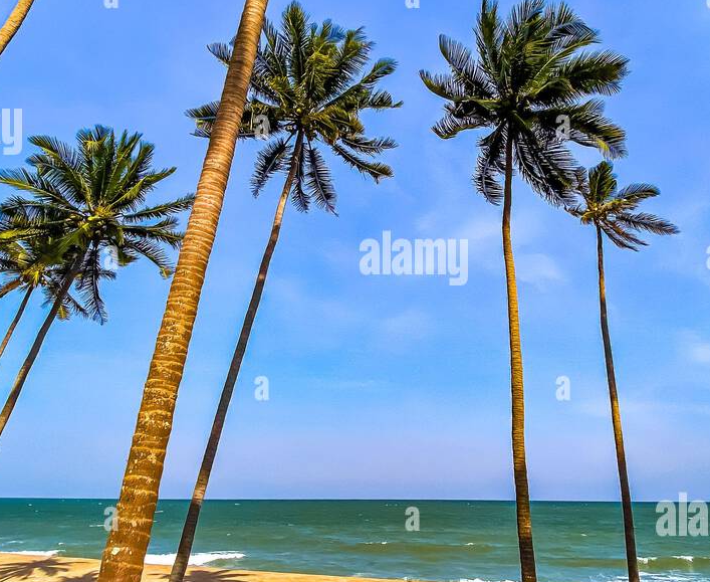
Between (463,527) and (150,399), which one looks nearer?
(150,399)

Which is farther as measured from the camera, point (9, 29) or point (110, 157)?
point (110, 157)

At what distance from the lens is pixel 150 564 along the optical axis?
38044mm

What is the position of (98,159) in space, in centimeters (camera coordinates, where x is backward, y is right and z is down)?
(-1897, -826, -431)

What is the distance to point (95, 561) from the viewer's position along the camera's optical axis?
39.1m

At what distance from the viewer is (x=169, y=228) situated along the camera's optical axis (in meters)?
19.8

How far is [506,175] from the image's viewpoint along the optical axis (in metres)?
13.5

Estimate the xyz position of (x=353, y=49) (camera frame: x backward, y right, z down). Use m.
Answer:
(-17.14, 0.12, -7.53)

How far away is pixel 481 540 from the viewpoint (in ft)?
186

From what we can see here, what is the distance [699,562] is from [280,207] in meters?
42.5

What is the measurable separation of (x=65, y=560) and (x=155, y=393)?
3980 cm

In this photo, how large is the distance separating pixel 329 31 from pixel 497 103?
724cm

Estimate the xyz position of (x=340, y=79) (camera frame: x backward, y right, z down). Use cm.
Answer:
(-1736, -29, -666)

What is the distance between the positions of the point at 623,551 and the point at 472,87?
4982 cm

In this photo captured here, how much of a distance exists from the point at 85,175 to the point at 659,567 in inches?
1685

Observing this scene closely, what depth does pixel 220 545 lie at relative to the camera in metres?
53.5

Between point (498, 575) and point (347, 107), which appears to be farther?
point (498, 575)

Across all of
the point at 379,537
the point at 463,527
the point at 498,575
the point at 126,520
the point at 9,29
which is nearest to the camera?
the point at 126,520

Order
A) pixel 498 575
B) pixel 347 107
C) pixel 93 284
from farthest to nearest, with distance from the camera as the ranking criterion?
pixel 498 575
pixel 93 284
pixel 347 107

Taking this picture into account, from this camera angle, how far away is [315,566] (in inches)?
1578

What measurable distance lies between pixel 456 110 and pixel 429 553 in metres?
43.3

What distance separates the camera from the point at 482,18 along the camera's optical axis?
13.3 meters

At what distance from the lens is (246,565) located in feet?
131
